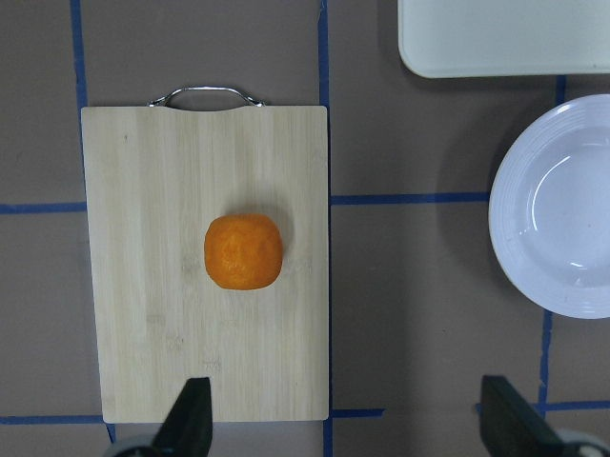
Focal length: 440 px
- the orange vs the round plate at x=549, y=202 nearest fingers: the orange
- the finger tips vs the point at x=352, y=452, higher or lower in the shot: higher
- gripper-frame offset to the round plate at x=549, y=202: right by 8.2 inches, then up by 2.2 inches, then forward by 9.9 inches
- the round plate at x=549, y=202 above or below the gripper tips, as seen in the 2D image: above
